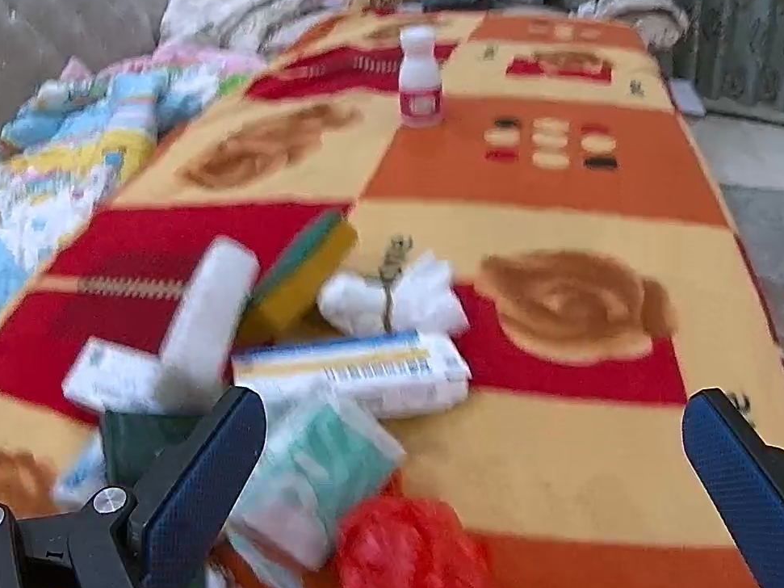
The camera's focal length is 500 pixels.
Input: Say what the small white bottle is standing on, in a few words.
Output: a patterned blanket
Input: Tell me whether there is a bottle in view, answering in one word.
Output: Yes
Input: When you look at this photo, can you tell me which of the two, the green-yellow sponge near [305, 273] or the object near [313, 479], is positioned farther away from the camera that took it?
Output: the green-yellow sponge
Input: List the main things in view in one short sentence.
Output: There is a white bottle, a green and yellow sponge, several white boxes, a tied white bundle, a teal and white packet and a crumpled red item on a patterned blanket, with other fabrics around it.
Input: What's the grasp width for the green-yellow sponge near [305, 273]?
Output: around 3.2 cm
Input: How do the red plastic bag near [414, 576] and the long medicine box near [354, 374] compare, which is closer to the camera?
Output: the red plastic bag
